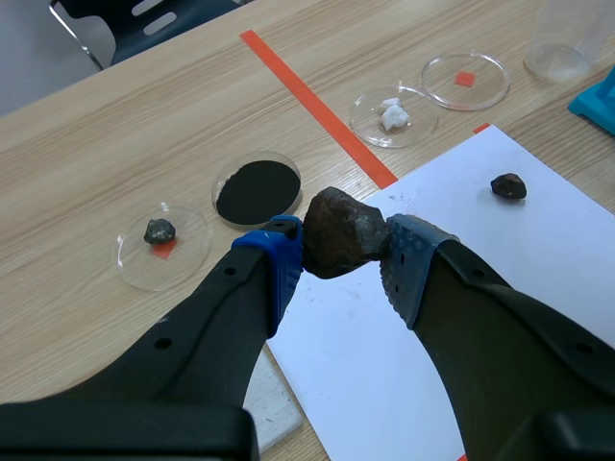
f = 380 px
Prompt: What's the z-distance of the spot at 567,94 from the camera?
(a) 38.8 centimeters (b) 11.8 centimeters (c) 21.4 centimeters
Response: a

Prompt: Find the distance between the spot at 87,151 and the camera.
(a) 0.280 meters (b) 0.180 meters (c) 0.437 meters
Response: c

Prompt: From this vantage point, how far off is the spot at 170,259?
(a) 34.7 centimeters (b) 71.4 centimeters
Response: a

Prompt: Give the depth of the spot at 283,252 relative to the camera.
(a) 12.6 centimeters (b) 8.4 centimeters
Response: a

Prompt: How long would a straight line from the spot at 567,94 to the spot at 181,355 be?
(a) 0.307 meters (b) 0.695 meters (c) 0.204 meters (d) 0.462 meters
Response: d

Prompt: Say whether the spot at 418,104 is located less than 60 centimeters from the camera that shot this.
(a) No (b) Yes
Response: b

